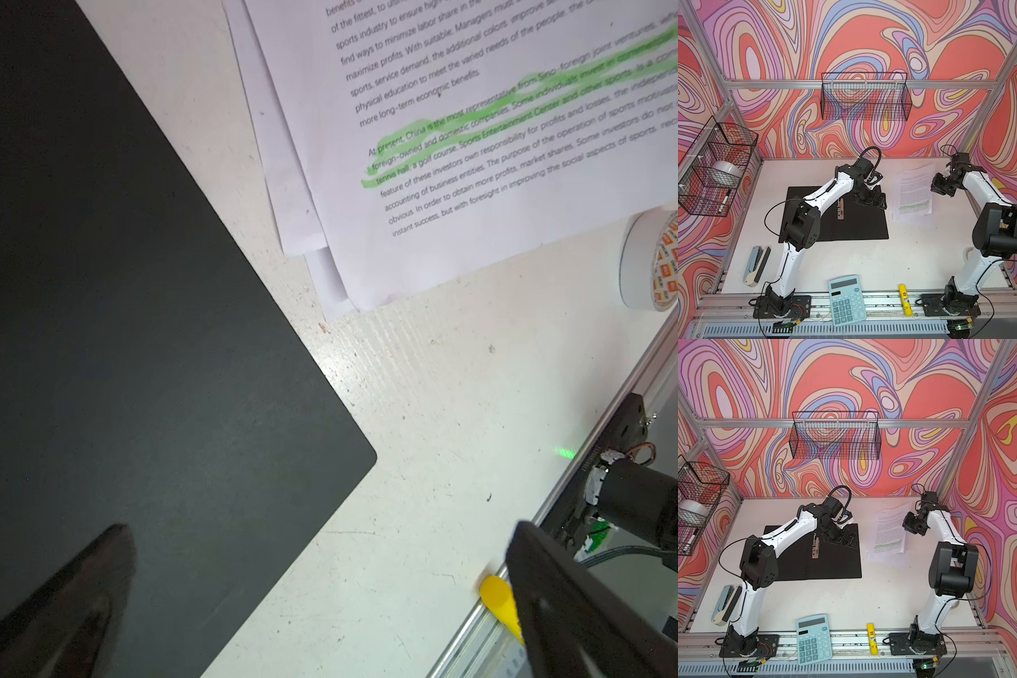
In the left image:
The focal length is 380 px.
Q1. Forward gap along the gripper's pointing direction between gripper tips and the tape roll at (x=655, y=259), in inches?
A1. Approximately 10.7 in

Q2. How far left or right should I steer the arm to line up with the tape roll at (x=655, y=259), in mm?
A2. Right 314 mm

